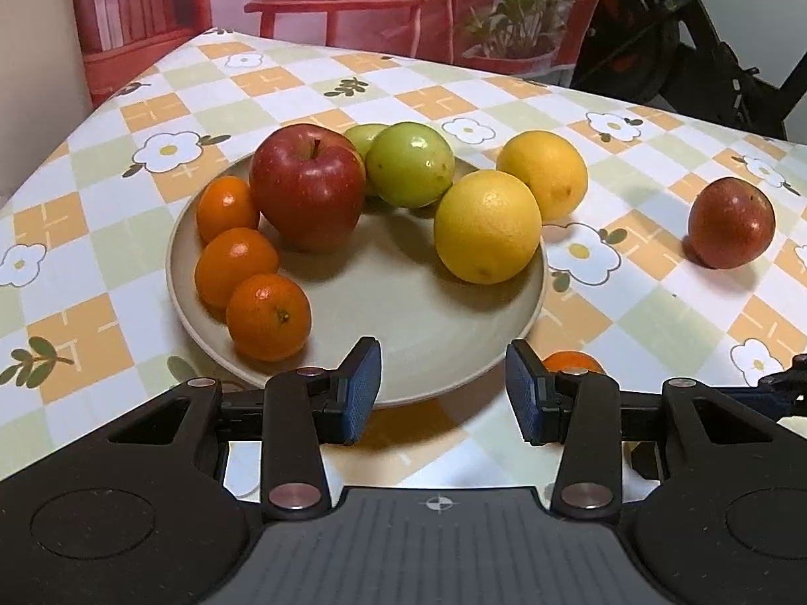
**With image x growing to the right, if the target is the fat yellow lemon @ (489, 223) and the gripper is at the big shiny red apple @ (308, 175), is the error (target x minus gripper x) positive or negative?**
Positive

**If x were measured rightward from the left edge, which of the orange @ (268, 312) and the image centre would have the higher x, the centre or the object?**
The centre

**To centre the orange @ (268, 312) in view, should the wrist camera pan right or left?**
Left

